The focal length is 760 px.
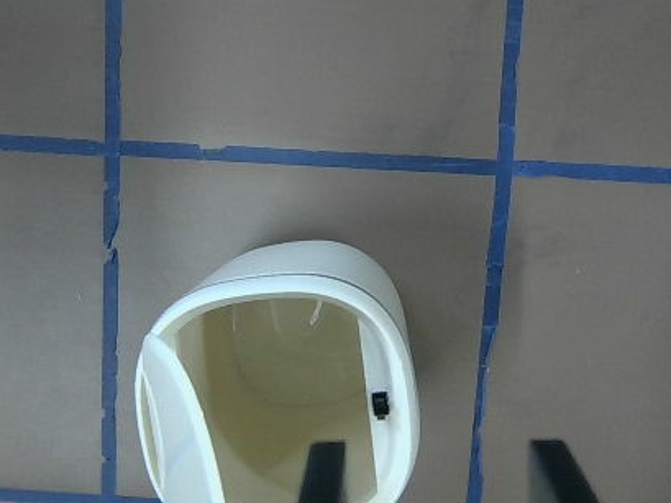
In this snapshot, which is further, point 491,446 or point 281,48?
point 491,446

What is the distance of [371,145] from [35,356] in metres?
0.26

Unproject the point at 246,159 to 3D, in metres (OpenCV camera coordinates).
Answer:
(-0.055, -0.057, 0.472)

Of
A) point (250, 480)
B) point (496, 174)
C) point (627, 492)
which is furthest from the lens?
point (627, 492)

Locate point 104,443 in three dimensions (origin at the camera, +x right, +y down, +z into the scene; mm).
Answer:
(-152, 126, 520)

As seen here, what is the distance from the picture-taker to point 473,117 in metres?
0.46

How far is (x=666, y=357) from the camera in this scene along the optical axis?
1.562ft

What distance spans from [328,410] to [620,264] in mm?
206

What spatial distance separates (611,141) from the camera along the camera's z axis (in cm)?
45.1

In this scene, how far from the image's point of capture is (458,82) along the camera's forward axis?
452mm

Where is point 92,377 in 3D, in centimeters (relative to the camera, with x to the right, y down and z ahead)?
(-15.7, 8.2, 51.1)

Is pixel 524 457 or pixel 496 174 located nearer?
pixel 496 174

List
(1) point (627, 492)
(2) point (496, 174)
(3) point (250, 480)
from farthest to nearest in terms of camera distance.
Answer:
(1) point (627, 492)
(2) point (496, 174)
(3) point (250, 480)

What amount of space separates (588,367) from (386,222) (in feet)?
0.53

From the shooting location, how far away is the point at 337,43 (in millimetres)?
453

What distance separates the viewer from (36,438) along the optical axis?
52.4 centimetres

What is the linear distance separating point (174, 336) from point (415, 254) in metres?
0.17

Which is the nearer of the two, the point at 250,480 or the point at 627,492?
the point at 250,480

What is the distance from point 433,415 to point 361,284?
165 mm

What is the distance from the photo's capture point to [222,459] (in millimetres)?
436

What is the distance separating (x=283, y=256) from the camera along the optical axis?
403mm

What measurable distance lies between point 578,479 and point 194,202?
0.37m

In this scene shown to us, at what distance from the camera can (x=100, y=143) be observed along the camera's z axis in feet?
1.57
